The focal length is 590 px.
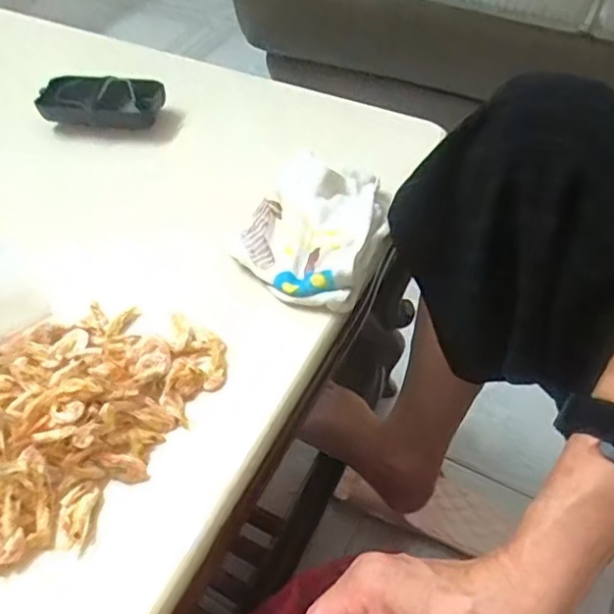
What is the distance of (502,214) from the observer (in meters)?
0.37

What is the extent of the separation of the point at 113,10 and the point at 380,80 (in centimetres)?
128.2

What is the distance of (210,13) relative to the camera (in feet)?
5.27

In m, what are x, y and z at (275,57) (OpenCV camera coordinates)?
(-0.057, -0.448, 1.053)

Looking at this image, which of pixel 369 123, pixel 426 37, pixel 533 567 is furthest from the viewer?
pixel 426 37

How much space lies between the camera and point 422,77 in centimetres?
92.0

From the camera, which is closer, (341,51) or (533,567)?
(533,567)

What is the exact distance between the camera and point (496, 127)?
348 mm

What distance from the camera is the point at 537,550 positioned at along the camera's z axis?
11.05 inches

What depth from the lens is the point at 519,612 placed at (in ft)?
0.89

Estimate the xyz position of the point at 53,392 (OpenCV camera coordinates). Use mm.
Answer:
(-147, 50, 341)

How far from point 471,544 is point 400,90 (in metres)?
0.70

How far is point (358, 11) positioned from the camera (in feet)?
2.81

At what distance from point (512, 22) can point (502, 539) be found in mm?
674

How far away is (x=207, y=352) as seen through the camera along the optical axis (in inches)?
15.16

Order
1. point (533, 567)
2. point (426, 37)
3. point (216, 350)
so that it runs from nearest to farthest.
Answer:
point (533, 567) → point (216, 350) → point (426, 37)

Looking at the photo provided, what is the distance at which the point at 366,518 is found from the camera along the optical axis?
2.507ft

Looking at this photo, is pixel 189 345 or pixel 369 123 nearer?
pixel 189 345

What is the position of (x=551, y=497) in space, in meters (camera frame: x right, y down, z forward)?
(0.122, 0.095, 0.292)

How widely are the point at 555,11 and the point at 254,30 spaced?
49.7 centimetres

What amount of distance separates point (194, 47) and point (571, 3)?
1.08m
